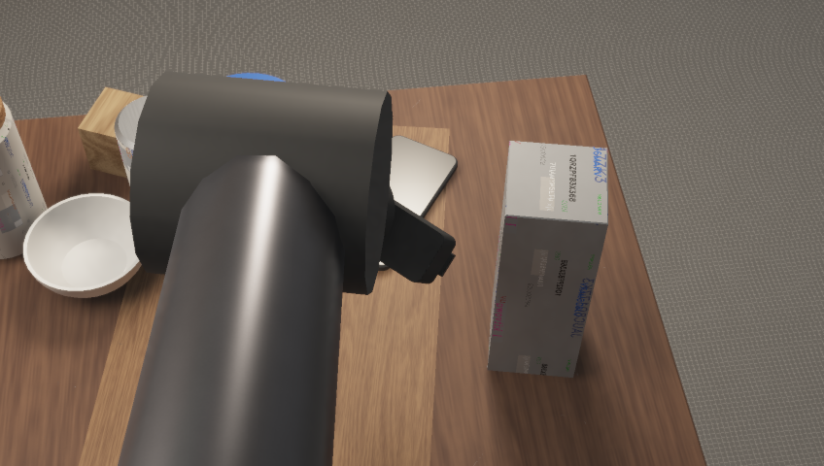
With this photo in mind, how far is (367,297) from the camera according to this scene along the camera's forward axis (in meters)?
0.978

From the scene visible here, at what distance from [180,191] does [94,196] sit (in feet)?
1.556

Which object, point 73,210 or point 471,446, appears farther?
point 73,210

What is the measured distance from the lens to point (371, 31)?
257.2cm

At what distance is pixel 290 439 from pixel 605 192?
0.422 metres

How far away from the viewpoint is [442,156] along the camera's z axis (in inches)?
42.05

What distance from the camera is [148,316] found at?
3.165ft

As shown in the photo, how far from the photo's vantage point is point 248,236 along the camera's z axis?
50.1 cm

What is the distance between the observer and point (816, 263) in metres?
2.178

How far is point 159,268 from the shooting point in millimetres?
588

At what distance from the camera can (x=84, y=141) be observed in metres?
1.035

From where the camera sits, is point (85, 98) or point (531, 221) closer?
point (531, 221)

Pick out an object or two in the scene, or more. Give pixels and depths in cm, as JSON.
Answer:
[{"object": "box", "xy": [547, 256], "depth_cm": 80.8}]

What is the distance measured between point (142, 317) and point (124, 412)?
0.295ft

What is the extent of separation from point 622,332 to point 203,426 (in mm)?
601

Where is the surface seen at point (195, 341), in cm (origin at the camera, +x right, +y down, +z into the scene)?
(-8.5, 4.3, 45.0)

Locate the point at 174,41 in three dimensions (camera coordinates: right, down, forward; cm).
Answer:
(-52.9, -42.8, 254.7)

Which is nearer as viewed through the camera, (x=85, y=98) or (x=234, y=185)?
(x=234, y=185)
